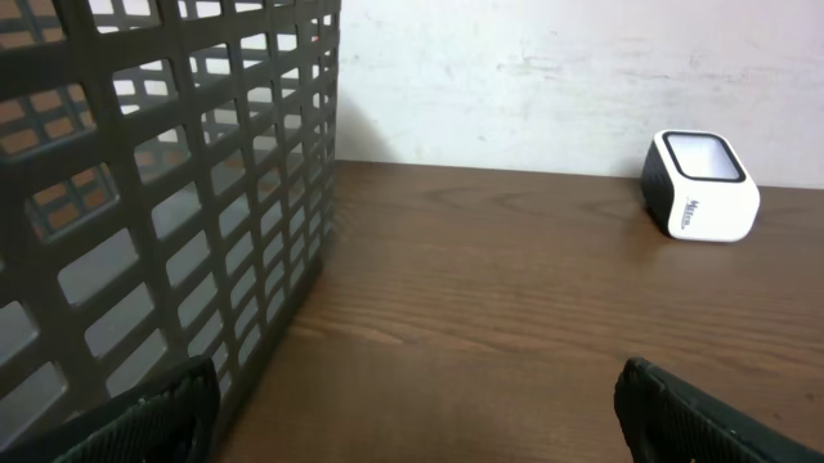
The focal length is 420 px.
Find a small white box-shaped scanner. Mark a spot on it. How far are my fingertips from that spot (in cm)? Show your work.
Where the fingertips would meet: at (410, 380), depth ≈ 9.5 cm
Small white box-shaped scanner: at (699, 188), depth ≈ 43.2 cm
Ahead = object depth - fingertip depth = 43.2 - 9.5 = 33.7 cm
Right of the fingertips ≈ 29.8 cm
Down from the fingertips ≈ -8.0 cm
Distance = sqrt(ahead^2 + right^2 + down^2) = sqrt(33.7^2 + 29.8^2 + (-8.0)^2) = 45.7 cm
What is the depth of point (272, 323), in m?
0.286
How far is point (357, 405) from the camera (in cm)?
27.5
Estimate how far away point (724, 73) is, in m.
0.508
